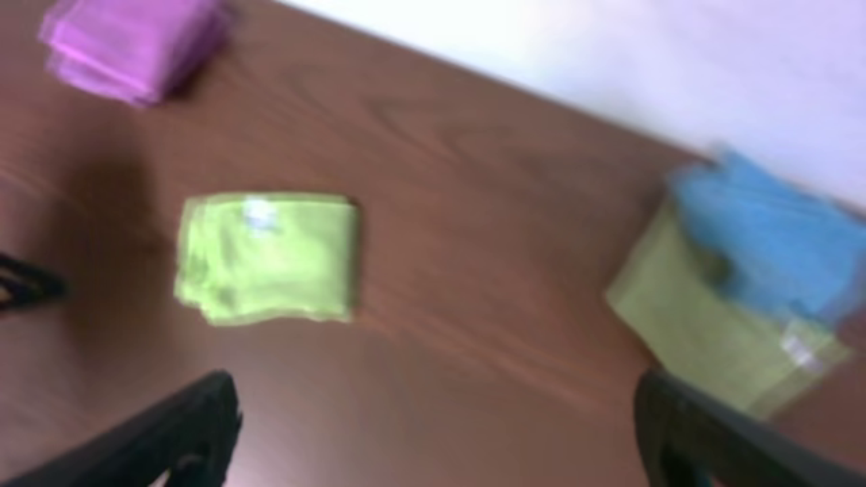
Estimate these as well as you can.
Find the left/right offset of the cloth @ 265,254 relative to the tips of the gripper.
16.1 cm to the left
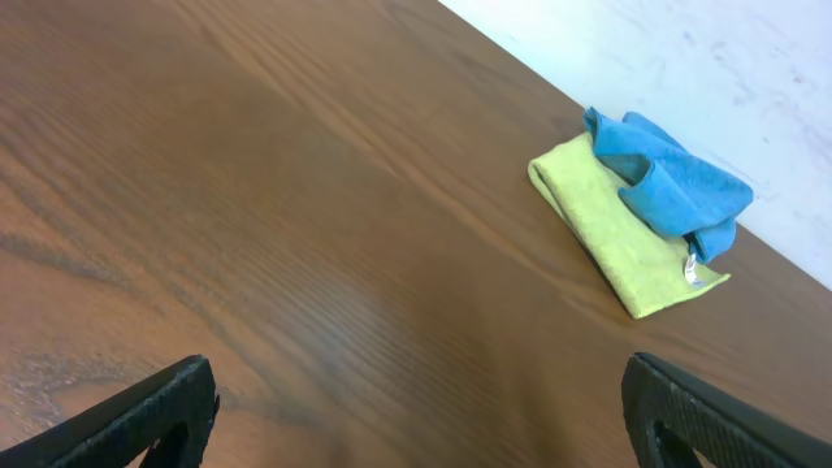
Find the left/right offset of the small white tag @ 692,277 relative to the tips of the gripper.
27.8 cm to the right
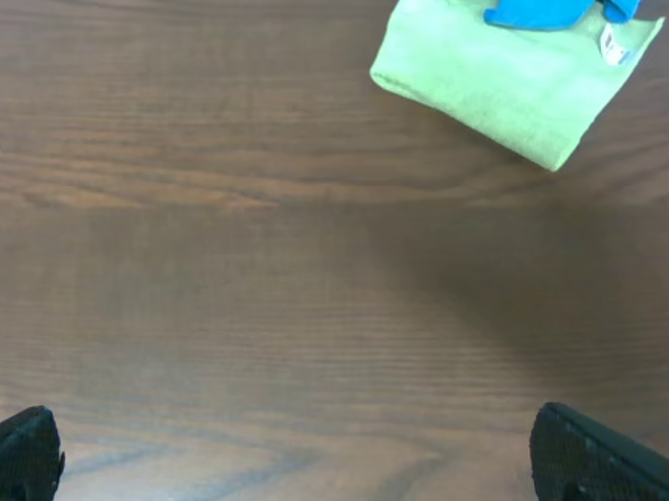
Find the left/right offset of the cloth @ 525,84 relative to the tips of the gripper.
18.7 cm to the right
